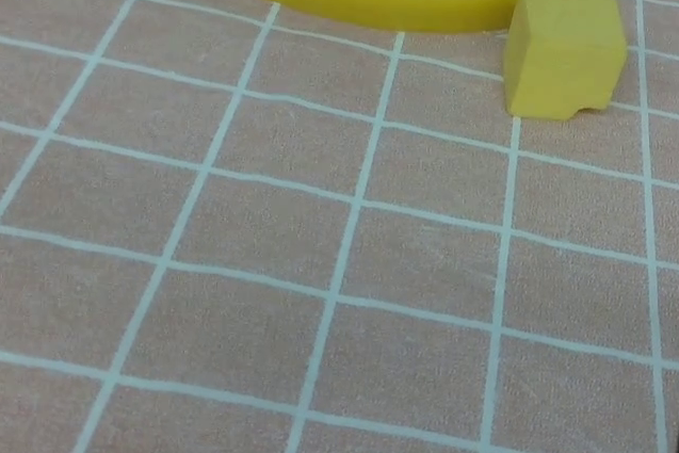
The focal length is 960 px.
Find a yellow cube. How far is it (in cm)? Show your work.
Position in the image: (566, 36)
Opposite edges: (505, 47), (623, 62)
Span in the image = sqrt((623 - 505)**2 + (62 - 47)**2) = 119 px
Real span ~ 4.2 cm
Distance from the camera = focal length * real span / span in the image = 960 * 4.2 / 119 = 33.9 cm
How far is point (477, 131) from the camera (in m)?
0.335
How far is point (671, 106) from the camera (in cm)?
36.9
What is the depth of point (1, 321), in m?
0.244
